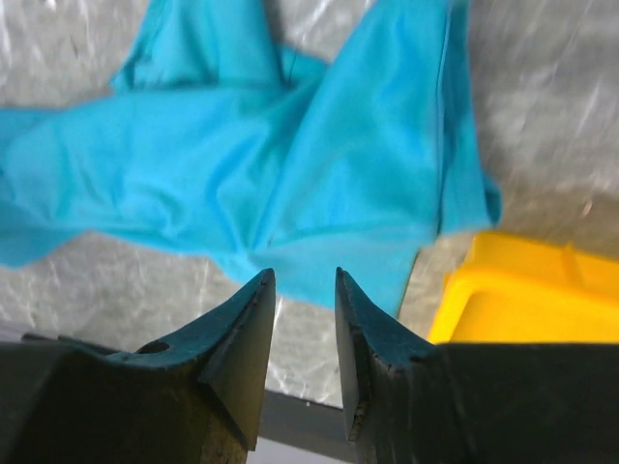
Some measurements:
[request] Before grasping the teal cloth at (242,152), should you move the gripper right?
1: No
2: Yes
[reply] 1: No
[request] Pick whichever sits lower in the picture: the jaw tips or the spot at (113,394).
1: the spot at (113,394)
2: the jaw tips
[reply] 1: the spot at (113,394)
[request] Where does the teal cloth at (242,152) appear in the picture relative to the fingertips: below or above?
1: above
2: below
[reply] 1: above
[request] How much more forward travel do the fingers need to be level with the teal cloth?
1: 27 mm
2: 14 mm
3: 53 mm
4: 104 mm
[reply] 4: 104 mm
